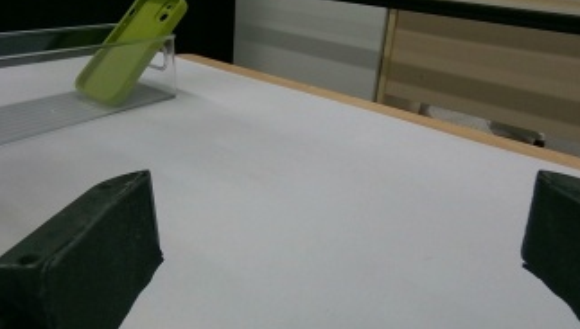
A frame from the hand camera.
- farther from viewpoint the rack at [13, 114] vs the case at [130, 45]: the case
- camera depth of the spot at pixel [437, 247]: 25.3 cm
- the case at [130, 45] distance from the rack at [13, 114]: 12.5 cm
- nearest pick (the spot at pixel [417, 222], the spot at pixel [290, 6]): the spot at pixel [417, 222]
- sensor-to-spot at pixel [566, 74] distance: 118.9 cm
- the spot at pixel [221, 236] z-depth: 25.1 cm
